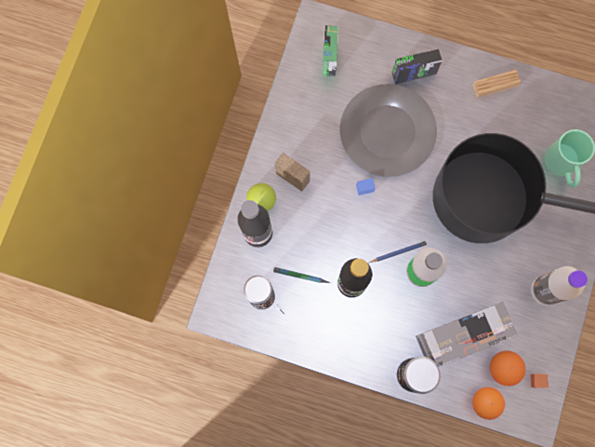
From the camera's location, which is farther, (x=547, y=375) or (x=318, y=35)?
(x=318, y=35)

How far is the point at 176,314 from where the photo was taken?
2103 millimetres

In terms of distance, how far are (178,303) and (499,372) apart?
1004mm

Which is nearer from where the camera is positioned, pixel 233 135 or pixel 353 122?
pixel 353 122

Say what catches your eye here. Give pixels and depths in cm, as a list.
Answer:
- mug [573,150]: 154.9 cm
- plate [388,130]: 156.2 cm

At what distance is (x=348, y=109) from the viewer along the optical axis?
1.562 metres

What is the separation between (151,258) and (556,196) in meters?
0.974

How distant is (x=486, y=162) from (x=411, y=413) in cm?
81.6

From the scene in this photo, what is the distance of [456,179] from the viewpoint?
153.9 cm

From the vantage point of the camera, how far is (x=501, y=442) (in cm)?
202.4

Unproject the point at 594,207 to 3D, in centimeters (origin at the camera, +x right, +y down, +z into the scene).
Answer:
(55.4, -3.0, 139.4)

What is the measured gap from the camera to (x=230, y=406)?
2051 mm

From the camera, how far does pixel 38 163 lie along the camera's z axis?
1.069m

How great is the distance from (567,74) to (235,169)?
3.374 ft

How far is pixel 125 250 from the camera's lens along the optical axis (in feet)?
5.344

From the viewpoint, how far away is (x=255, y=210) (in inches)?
51.14

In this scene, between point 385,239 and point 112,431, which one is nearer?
point 385,239

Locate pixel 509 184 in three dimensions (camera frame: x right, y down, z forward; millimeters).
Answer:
(437, -79, 1536)
